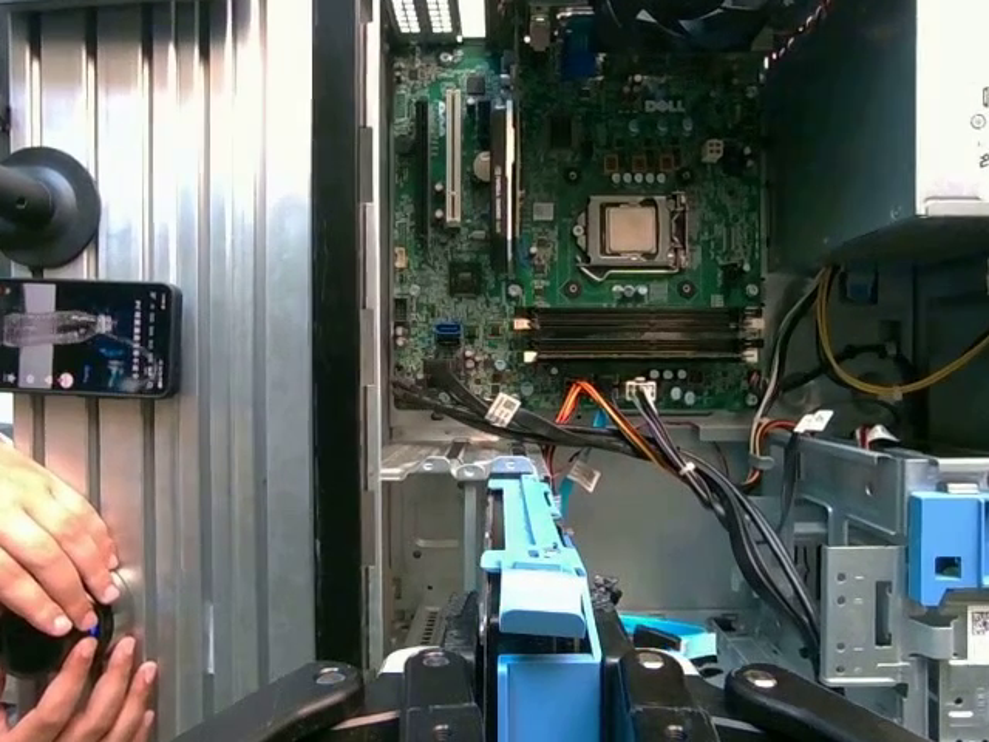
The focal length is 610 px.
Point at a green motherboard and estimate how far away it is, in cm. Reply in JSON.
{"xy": [637, 153], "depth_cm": 40.2}
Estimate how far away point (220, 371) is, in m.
0.424
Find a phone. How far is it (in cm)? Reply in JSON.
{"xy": [90, 339], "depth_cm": 41.2}
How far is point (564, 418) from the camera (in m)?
0.361
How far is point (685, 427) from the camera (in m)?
0.416
